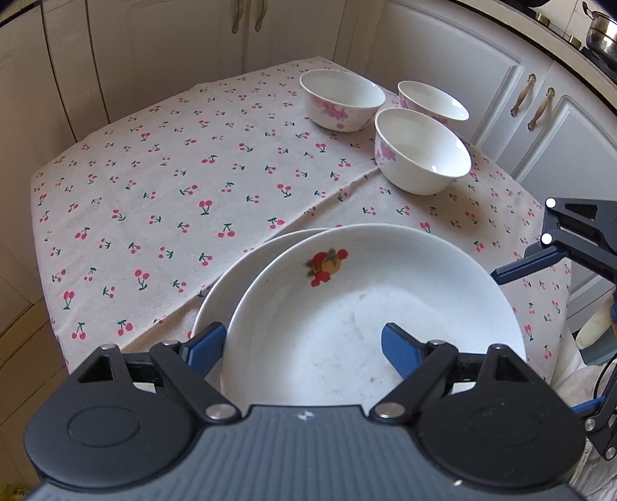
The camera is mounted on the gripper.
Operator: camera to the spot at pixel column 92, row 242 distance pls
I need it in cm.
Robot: I'd say 20.4 cm.
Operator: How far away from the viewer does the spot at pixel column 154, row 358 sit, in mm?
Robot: 84 mm.
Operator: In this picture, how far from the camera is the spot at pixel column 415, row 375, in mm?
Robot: It's about 75 mm away.
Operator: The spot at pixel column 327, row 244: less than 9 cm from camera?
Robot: No
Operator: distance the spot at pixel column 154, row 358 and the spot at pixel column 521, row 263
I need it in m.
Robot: My estimate is 0.200 m.
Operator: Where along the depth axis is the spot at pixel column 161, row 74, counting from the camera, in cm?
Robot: It's 47.6 cm away.
